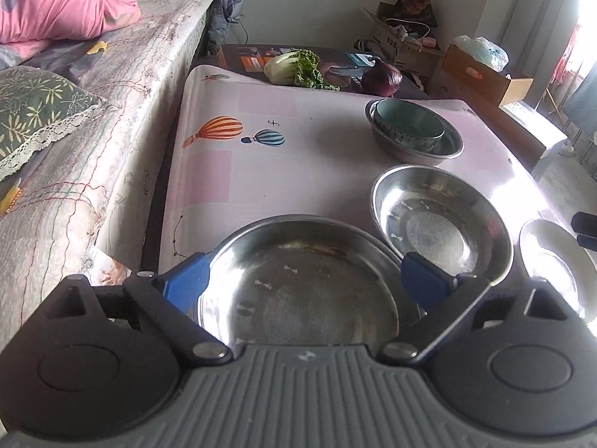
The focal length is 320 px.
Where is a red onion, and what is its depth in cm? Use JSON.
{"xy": [382, 78], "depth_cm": 72.6}
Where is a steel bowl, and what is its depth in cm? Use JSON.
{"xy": [426, 211], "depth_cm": 40.2}
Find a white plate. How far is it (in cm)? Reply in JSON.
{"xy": [550, 253], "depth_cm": 39.0}
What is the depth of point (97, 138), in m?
0.310
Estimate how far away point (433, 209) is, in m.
0.407
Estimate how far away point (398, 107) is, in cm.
51.4
